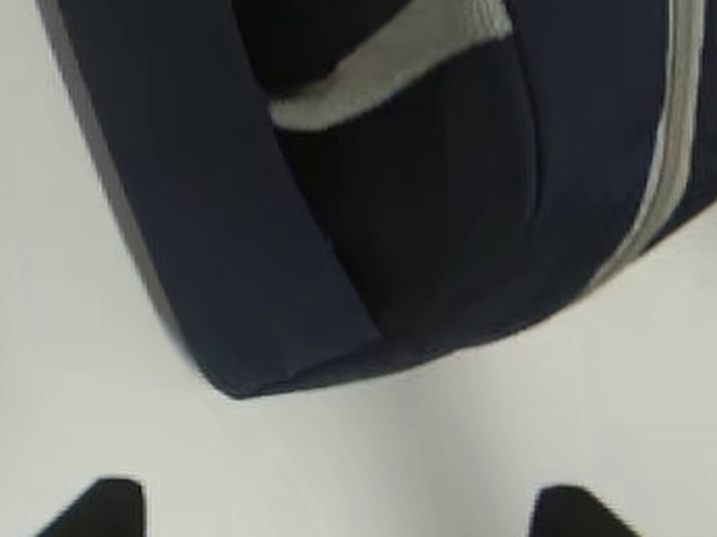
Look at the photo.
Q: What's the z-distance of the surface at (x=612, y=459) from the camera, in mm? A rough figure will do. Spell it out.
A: four hundred sixty-four millimetres
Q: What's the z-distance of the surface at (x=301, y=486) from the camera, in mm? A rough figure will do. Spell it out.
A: four hundred four millimetres
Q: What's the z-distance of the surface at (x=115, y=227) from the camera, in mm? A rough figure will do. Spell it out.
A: four hundred one millimetres
